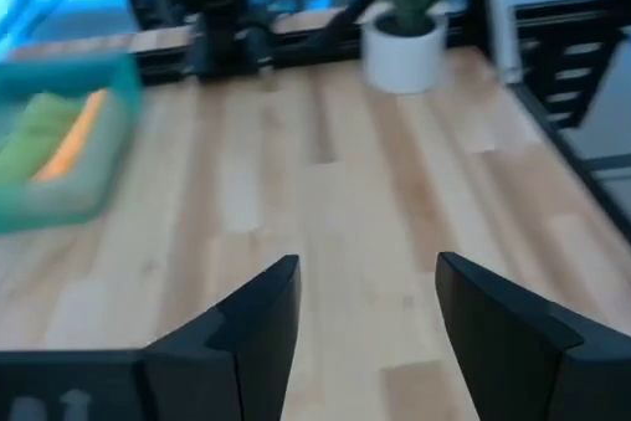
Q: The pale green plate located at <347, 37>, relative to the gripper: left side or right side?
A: I can't find the pale green plate in this picture.
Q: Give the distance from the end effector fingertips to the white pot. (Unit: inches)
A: about 17.0 inches
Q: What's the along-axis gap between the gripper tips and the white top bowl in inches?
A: I don't see the white top bowl anywhere in the frame.
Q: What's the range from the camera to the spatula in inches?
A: I can't find the spatula in this picture.
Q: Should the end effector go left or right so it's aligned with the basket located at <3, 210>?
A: left
